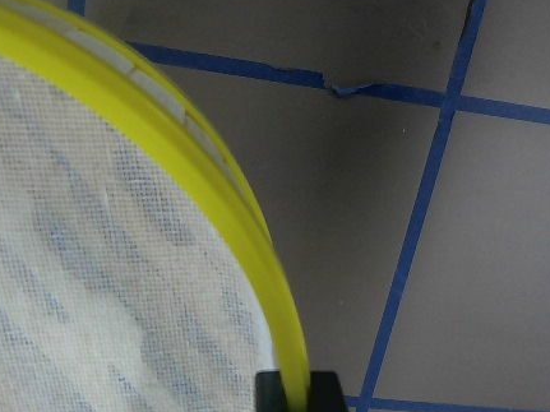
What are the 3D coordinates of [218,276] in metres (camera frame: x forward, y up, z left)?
(0.164, -0.019, 0.016)

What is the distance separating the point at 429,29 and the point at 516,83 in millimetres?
70

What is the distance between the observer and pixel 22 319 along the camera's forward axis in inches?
6.57

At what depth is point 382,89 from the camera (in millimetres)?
375

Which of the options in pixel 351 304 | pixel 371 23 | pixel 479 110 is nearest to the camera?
pixel 371 23

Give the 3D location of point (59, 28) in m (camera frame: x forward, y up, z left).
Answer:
(0.121, 0.037, 0.045)

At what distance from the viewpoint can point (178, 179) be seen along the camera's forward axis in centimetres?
12.5

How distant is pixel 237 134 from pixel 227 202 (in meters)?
0.251

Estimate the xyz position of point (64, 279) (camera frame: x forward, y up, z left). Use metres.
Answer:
(0.164, -0.021, 0.059)

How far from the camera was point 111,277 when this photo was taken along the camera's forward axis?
0.165 metres

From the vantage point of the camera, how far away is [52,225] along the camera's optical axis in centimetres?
15.8

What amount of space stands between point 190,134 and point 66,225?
53 millimetres

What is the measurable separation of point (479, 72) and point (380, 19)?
0.074m

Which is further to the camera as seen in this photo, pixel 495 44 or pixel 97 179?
pixel 495 44

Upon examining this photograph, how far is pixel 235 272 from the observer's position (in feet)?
0.535

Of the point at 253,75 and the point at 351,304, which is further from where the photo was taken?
the point at 351,304

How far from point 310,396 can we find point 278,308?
0.089 ft

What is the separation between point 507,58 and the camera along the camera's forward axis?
1.234 ft

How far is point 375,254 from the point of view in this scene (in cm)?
41.8

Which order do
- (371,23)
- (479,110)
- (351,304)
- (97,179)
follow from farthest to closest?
(351,304), (479,110), (371,23), (97,179)

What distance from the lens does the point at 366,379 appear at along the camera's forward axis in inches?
18.00

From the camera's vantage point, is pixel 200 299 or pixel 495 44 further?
pixel 495 44

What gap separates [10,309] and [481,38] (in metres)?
0.319
